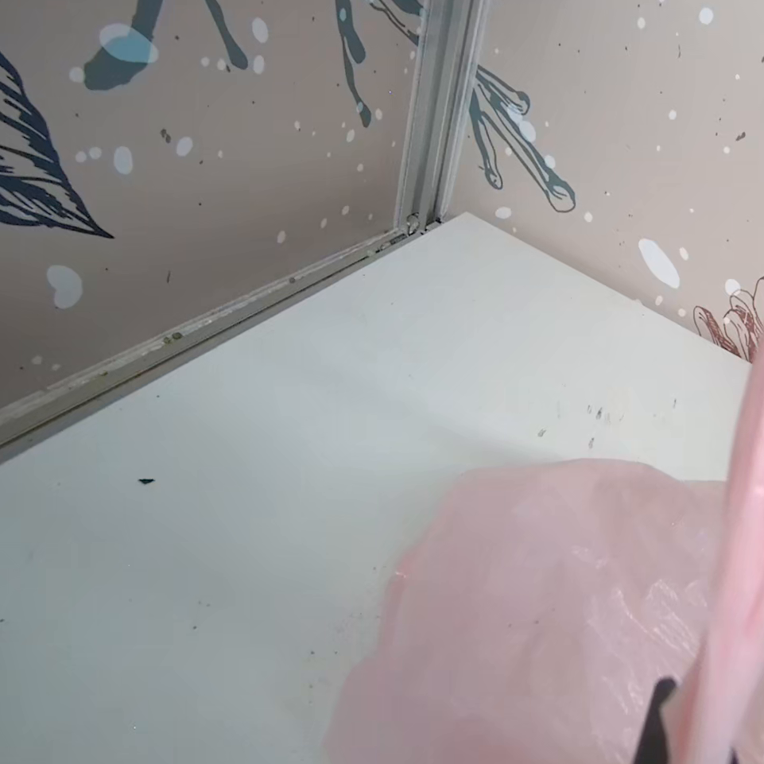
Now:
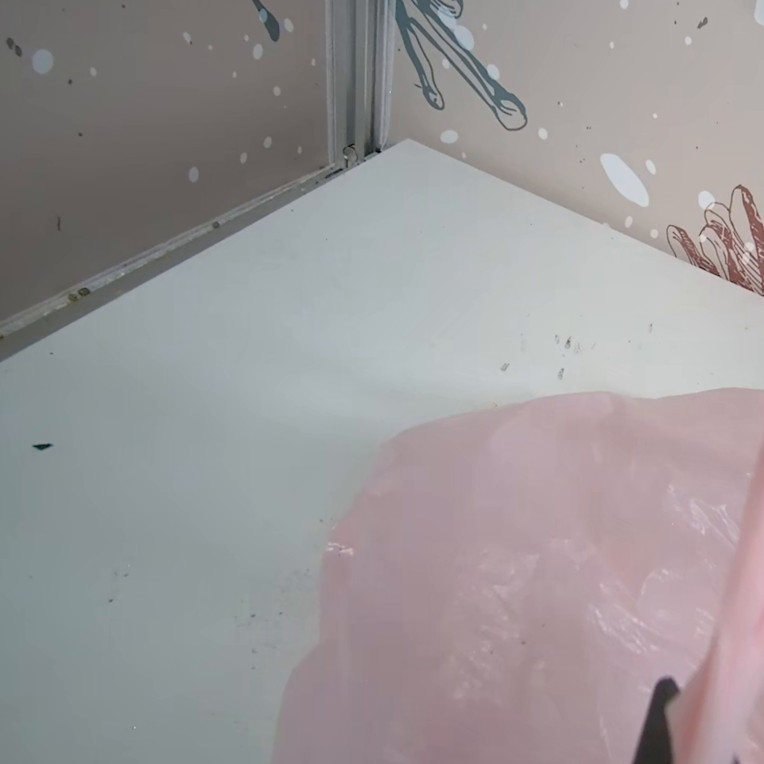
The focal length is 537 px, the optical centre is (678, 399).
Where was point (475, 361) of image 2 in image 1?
[515, 425]
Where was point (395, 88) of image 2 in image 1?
[460, 168]
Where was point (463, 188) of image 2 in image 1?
[513, 261]
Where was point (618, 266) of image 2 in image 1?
[647, 342]
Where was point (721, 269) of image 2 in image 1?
[741, 350]
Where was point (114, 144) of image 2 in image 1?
[224, 211]
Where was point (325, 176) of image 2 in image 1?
[390, 241]
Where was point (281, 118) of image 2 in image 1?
[360, 189]
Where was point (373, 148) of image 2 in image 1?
[434, 218]
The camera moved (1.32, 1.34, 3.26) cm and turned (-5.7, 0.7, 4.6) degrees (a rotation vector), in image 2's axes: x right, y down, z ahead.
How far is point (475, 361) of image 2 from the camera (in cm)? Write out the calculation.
Same point in image 1: (515, 425)
Lens distortion: small
With the camera's turn undone = (515, 425) rotated by (5.7, -0.7, -4.6) degrees = (508, 385)
Parallax in x = 508 - 475 = 33 px
Pixels from centre = 508 - 678 = -170 px
Depth = (focal length × move right - pixels from centre × move ahead) / parallax = (537 × 1.32 - (-170) × 3.26) / 33 = (708.84 - (-554.2)) / 33 = 1263.04 / 33 = 38.3 cm
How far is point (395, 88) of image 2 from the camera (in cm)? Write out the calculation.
Same point in image 1: (460, 168)
Lens distortion: small, but non-square pixels can throw off triangulation
Estimated depth ≈ 55.1 cm
